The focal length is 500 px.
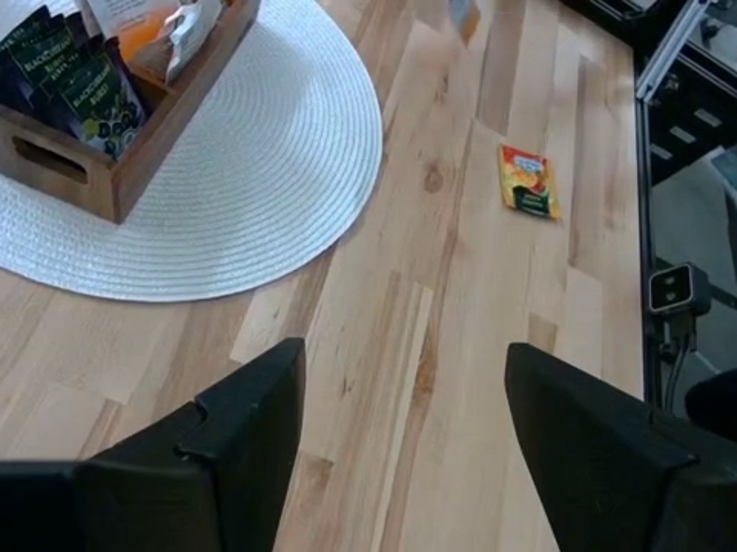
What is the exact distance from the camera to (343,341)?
363 mm

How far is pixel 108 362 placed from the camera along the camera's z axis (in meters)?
0.30

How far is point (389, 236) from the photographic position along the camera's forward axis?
0.42 metres

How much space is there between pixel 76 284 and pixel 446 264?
0.28 metres

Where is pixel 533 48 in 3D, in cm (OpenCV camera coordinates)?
(20.8, -28.8, 62.4)

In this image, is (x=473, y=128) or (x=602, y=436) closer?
(x=602, y=436)

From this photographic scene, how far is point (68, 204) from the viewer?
32.4 cm

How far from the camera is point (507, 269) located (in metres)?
0.46

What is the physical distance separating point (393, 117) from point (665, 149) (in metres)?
0.62

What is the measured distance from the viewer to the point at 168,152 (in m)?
0.37

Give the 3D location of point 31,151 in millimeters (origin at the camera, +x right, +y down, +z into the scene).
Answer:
(-194, -72, 286)

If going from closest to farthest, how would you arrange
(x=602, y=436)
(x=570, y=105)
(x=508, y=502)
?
(x=602, y=436)
(x=508, y=502)
(x=570, y=105)

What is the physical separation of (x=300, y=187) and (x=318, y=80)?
0.399 ft

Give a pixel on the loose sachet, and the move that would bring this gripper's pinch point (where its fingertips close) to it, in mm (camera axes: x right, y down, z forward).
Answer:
(527, 180), offset (153, -119, 402)

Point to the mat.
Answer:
[261,167]

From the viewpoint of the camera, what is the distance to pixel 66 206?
32.3 centimetres

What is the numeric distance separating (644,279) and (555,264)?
122mm

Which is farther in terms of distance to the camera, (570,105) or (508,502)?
(570,105)

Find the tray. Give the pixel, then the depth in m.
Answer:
(138,151), 0.311 m

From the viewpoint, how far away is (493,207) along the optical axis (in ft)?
1.57
